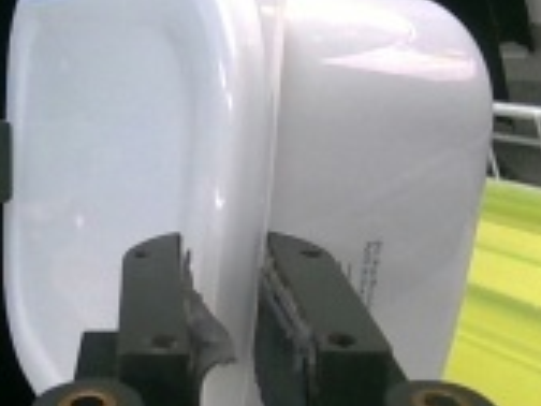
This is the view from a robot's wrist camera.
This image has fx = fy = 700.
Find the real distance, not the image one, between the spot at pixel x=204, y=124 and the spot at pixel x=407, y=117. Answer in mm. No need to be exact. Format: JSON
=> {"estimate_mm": 56}
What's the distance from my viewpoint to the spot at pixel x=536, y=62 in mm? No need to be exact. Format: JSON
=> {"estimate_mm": 1888}
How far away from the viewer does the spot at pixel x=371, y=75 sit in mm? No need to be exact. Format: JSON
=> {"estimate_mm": 139}
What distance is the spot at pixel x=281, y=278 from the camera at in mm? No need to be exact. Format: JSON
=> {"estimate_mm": 94}
